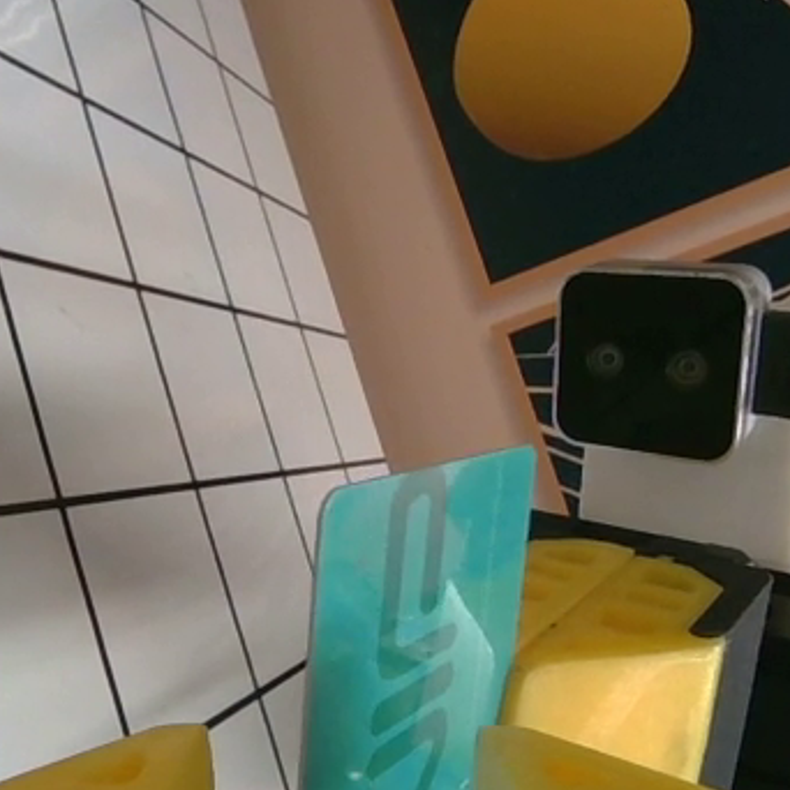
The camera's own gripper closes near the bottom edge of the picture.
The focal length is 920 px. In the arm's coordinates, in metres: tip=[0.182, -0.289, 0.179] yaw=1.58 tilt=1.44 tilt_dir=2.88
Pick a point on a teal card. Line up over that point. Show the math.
Teal card: at (419, 567)
Spot straight below the gripper: (312, 775)
Gap right in the image ≈ 0.000 m
Gap up in the image ≈ 0.023 m
Image right, in the arm's axes = (cos(yaw), sin(yaw)) = (cos(1.58), sin(1.58)) = (-0.009, 1.000)
Image up, in the arm's axes = (-sin(yaw), cos(yaw)) = (-1.000, -0.009)
Move = gap right · image right + gap up · image up = 0.000 · (-0.009, 1.000) + 0.023 · (-1.000, -0.009) = (-0.023, 0.000) m
Goal = tip + move = (0.182, -0.289) + (-0.023, 0.000) = (0.159, -0.289) m
Distance to move = √((-0.023)² + 0.000²) = 0.023 m
Already lined up (within 0.02 m)? 0.023 ≥ 0.02, so no
